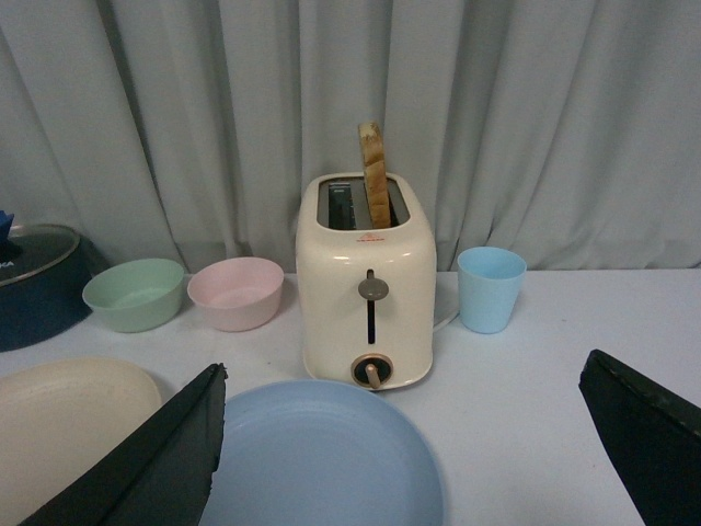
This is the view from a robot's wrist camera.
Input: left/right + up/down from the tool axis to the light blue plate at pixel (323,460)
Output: Aligning the claw with the light blue plate at pixel (323,460) in the gripper frame takes 1.2 in left and 10.0 in down.
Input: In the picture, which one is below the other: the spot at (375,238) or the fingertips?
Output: In the picture, the fingertips are below the spot at (375,238).
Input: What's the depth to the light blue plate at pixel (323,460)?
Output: From the viewpoint of this photo, the light blue plate at pixel (323,460) is 14.5 in away.
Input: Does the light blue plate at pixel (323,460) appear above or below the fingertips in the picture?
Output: The light blue plate at pixel (323,460) appears below the fingertips in the picture.
